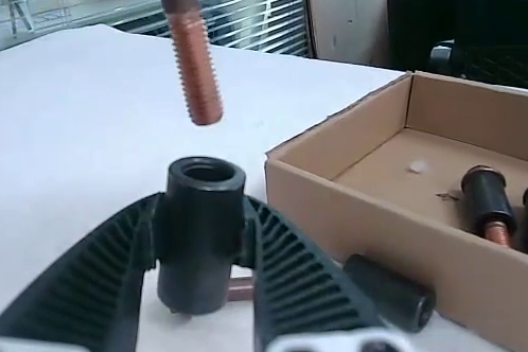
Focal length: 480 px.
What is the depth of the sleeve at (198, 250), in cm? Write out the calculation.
Physical size: about 4.1 cm
Opposite edges: (194, 313), (205, 157)
Size in pixels = sqrt((205 - 194)^2 + (313 - 157)^2) = 156 px
Distance from the camera = focal length * physical size / size in pixels = 480 * 4.1 / 156 = 12.6 cm
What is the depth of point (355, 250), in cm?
22.8
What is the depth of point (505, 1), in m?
0.679
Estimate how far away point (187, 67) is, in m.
0.131
